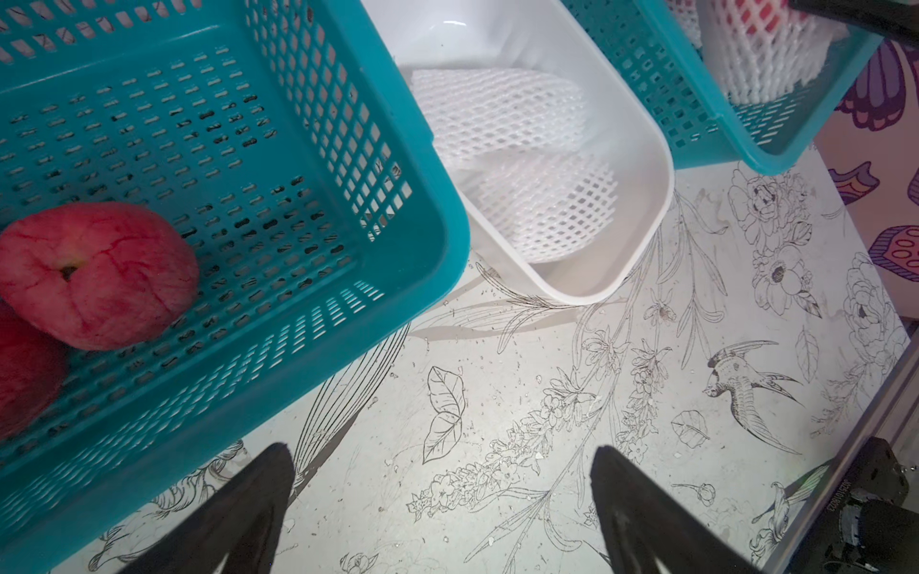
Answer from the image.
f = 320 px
Operator: If x were measured leftward from the right edge, which of the red apple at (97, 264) and the image centre would have the higher x, the centre or the object?
Robot: the object
Operator: If the wrist turned the camera away from the red apple, would it be turning left or right?
Robot: right
